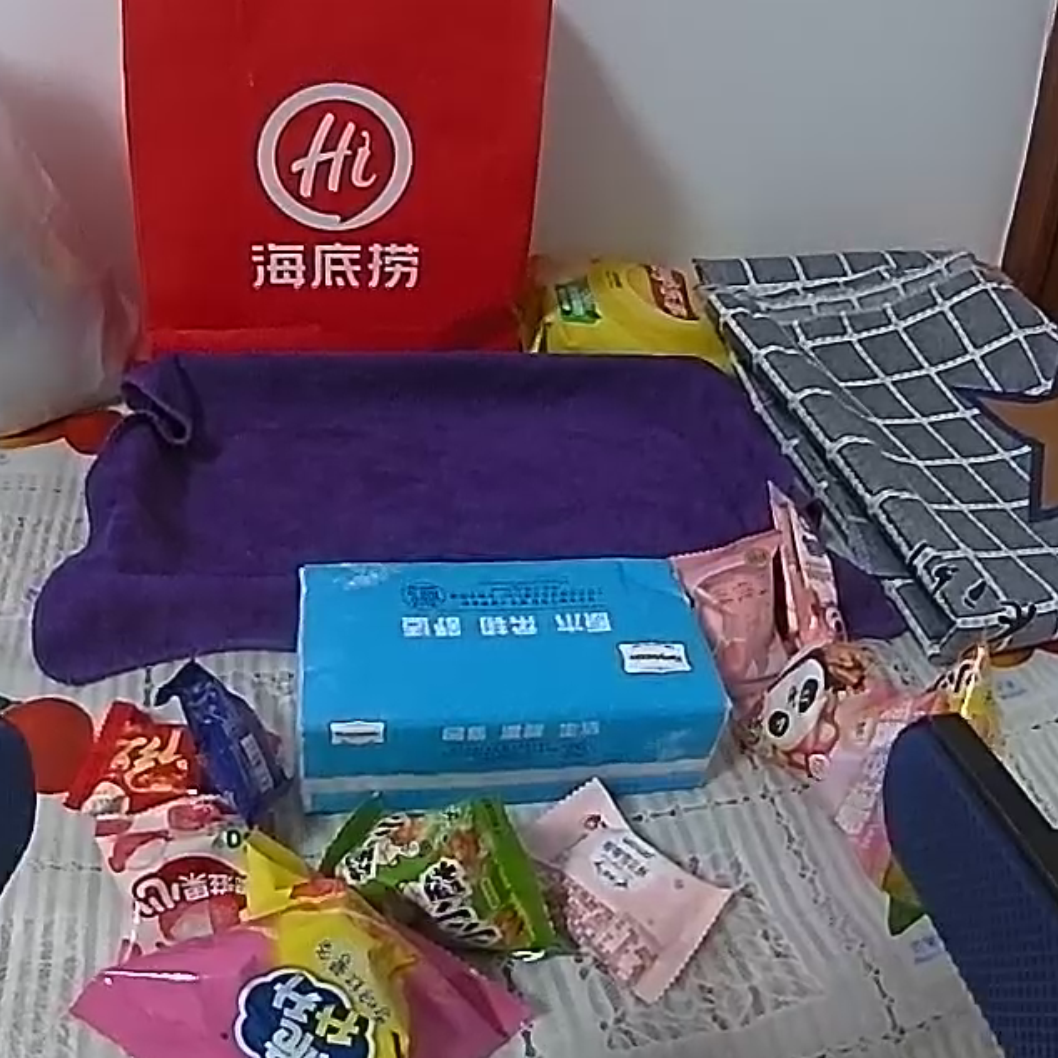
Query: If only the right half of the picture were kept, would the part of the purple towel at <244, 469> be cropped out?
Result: Yes
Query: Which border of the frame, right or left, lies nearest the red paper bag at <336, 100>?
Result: Left
